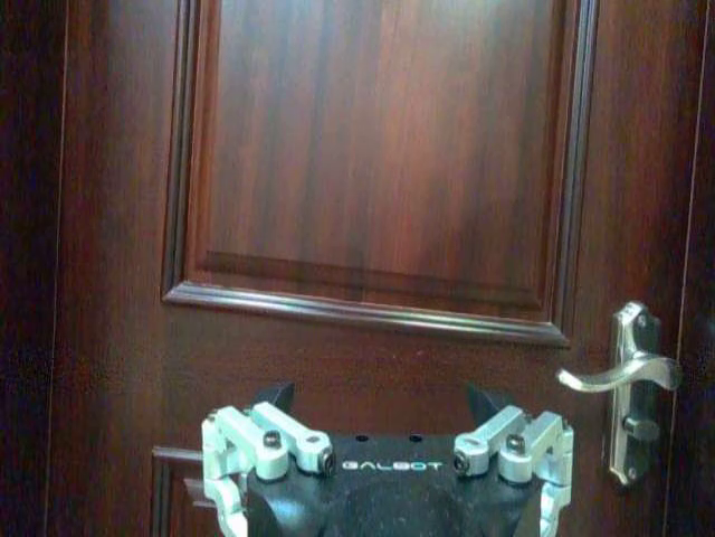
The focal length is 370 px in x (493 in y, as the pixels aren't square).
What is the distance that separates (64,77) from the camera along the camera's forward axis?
38.6 cm

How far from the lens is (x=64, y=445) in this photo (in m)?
0.396

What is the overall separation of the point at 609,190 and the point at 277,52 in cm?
37.6

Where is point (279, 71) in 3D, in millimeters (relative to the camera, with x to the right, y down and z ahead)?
(-90, -163, 393)

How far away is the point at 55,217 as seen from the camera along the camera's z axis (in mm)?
385

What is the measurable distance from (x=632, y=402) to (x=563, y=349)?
76mm

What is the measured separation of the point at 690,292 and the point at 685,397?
8.1 centimetres

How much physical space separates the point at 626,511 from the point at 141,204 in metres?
0.586

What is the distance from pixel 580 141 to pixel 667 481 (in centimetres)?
28.5

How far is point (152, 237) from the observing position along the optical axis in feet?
1.293

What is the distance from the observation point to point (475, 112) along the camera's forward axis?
15.44 inches

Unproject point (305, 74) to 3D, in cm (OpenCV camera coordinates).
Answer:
(-6.2, -16.0, 39.3)

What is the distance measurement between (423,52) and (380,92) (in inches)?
2.25

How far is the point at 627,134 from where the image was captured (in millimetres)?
390

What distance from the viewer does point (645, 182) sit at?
1.282ft

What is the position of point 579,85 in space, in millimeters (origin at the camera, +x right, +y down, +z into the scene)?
(233, -151, 390)

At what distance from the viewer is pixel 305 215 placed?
0.395 m

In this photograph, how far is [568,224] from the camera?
39.2cm
